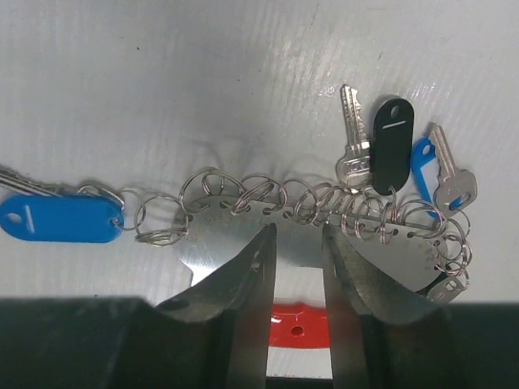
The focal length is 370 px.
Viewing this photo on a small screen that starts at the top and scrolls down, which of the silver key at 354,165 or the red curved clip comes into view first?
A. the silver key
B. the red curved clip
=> A
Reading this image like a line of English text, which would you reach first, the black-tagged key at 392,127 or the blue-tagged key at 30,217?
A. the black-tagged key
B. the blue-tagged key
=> B
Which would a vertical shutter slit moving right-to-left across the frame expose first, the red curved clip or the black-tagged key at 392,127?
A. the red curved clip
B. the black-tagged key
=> B
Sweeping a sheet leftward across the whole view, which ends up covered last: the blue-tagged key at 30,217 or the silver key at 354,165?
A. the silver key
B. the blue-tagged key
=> B
